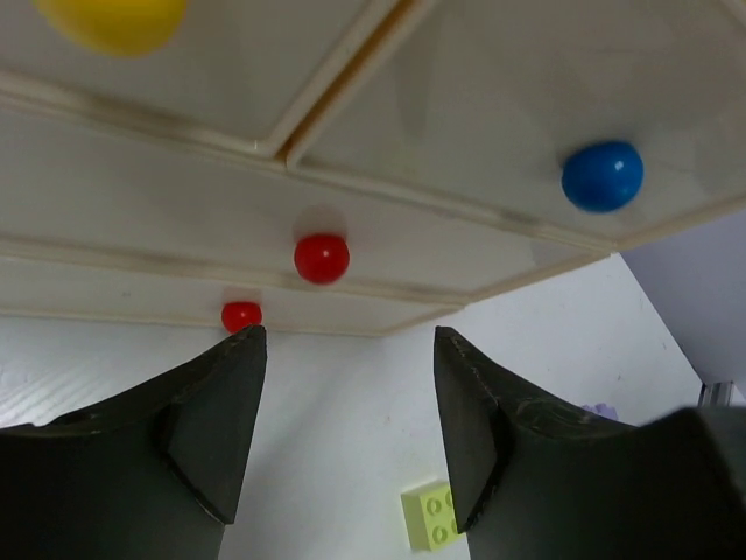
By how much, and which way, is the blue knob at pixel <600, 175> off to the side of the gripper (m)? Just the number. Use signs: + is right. 0.063
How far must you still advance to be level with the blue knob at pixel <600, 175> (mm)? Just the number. 10
